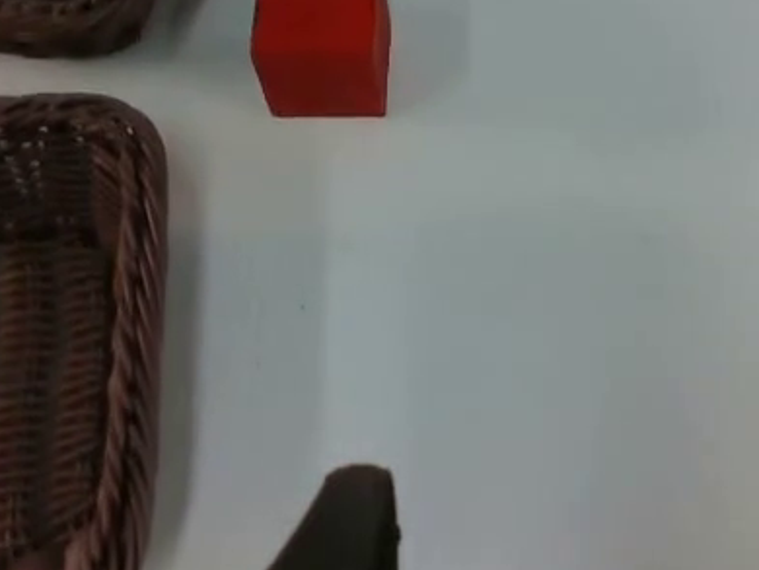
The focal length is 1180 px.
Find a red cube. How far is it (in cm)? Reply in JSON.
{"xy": [322, 6], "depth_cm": 47.2}
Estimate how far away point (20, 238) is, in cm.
47.3
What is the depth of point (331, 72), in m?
0.474
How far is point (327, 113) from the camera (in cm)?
50.2
